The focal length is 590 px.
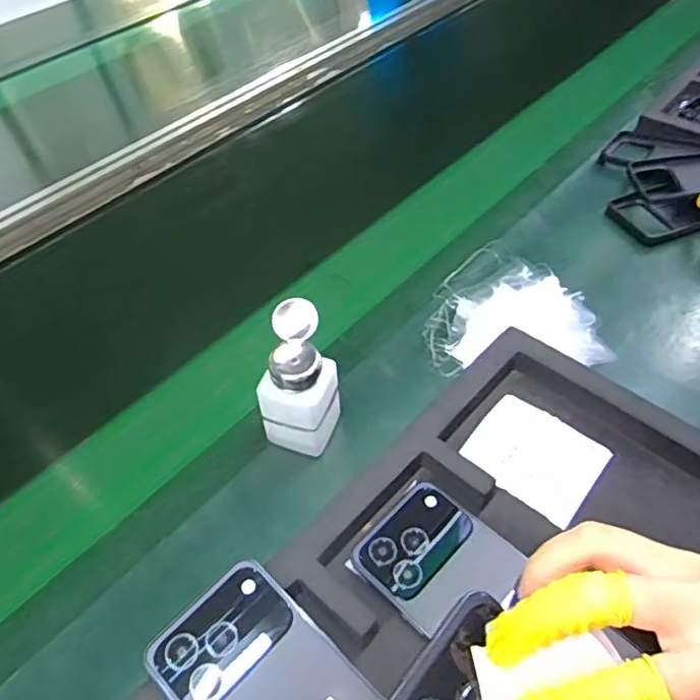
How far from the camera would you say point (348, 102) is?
1013 millimetres

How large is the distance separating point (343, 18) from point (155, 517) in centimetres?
210.8

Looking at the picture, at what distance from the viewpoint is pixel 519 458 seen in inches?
16.12

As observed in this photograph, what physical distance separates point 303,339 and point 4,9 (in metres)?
0.27

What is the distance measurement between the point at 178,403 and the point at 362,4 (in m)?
1.99

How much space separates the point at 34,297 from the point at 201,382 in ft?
1.05

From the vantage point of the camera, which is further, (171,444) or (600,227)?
(600,227)

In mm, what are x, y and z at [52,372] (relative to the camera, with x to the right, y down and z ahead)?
(-400, 31, 796)

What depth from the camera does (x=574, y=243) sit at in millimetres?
662

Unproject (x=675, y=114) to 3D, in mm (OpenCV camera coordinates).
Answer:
(434, -315, 792)

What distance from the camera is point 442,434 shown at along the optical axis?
406mm

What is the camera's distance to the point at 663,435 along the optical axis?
396 mm

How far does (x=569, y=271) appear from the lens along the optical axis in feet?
2.12

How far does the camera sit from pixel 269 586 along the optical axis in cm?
33.3

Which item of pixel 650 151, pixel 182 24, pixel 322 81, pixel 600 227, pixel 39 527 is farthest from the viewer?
pixel 182 24

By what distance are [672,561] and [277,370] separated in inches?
11.27

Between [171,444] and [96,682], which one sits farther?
[171,444]

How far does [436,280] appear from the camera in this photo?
0.62 metres

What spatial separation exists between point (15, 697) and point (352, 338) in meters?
0.39

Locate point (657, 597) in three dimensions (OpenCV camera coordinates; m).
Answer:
(0.110, 0.089, 0.212)

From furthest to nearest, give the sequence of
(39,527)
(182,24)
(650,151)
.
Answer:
(182,24), (650,151), (39,527)

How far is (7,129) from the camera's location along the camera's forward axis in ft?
7.65

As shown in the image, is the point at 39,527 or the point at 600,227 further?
the point at 600,227
